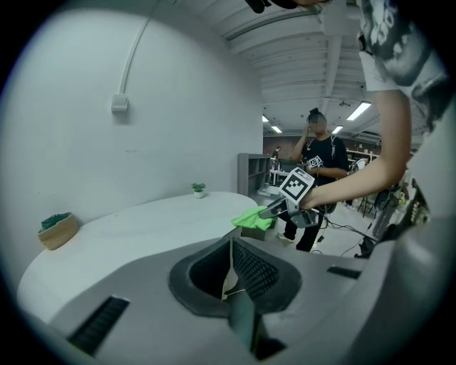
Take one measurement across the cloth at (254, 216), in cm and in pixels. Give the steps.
Actual size ≈ 8.3 cm
Edge pixels: (252, 229), (256, 206)
Apparent size = √((256 - 252)² + (229 - 206)²) = 23 px
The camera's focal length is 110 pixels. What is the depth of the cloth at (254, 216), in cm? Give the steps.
Depth = focal length · actual size / apparent size = 110 · 8.3 / 23 = 39.7 cm
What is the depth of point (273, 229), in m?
1.81
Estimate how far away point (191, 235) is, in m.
0.34
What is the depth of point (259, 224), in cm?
33.6
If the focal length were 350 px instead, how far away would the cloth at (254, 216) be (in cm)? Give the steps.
Depth = focal length · actual size / apparent size = 350 · 8.3 / 23 = 126.3 cm
